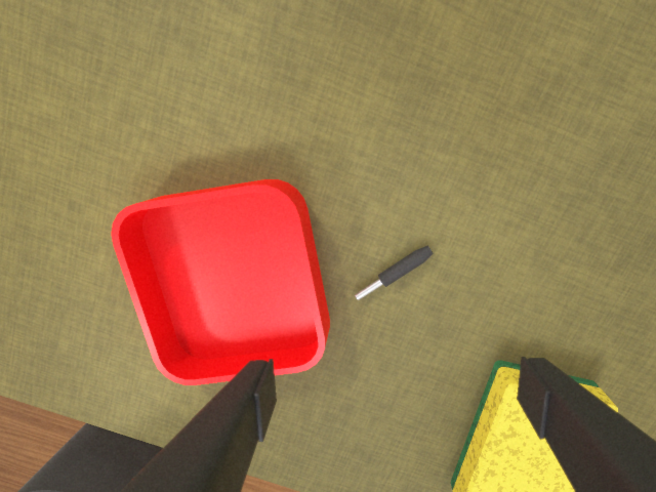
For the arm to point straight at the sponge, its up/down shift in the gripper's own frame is 8.9 cm down.
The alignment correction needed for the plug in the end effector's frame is 0.7 cm right and 0.7 cm up.
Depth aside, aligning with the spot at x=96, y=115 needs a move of 15.0 cm left and 8.9 cm up.
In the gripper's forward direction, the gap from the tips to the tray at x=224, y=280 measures 9.6 cm.
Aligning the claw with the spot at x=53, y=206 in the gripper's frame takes 18.4 cm left and 4.1 cm up.
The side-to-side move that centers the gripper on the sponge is 7.1 cm right.
